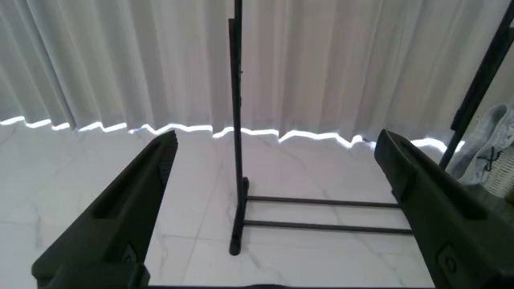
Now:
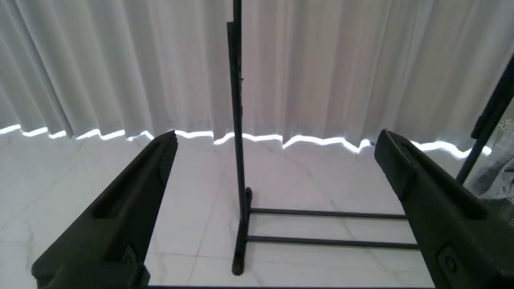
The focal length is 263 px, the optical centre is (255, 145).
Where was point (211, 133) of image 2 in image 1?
[210, 127]
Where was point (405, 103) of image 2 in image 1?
[395, 100]
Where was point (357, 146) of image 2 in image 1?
[350, 141]
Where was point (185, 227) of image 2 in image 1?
[186, 212]
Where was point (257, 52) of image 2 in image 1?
[255, 50]
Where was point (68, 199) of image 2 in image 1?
[73, 186]
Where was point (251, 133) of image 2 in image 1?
[249, 128]
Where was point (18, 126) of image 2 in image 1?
[22, 118]
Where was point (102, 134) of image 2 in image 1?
[104, 126]
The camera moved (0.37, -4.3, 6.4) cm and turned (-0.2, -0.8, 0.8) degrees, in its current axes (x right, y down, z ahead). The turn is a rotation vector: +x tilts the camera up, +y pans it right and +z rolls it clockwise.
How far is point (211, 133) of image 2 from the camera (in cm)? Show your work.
Same point in image 1: (210, 127)
Lens distortion: small
Corrected for the turn = (210, 127) rotated by (0.2, 0.8, -0.8) degrees = (214, 127)
Parallax in y = 127 − 133 = -6 px, too small to triangulate
Estimated depth ≈ 161.2 cm
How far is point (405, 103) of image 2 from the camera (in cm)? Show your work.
Same point in image 1: (395, 100)
Lens distortion: small
Corrected for the turn = (395, 100) rotated by (0.2, 0.8, -0.8) degrees = (399, 97)
Parallax in x = 399 − 405 = -6 px, too small to triangulate
Estimated depth ≈ 141.0 cm
